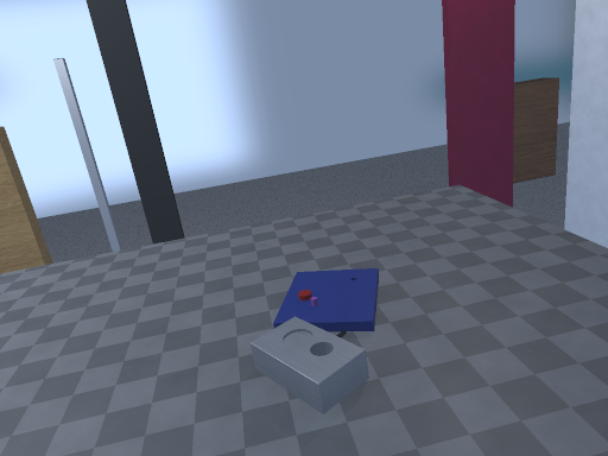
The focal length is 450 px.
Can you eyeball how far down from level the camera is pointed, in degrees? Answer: 19
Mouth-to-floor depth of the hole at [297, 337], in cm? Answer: 0.4
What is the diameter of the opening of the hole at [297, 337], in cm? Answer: 3.6
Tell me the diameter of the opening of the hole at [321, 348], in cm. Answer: 2.7
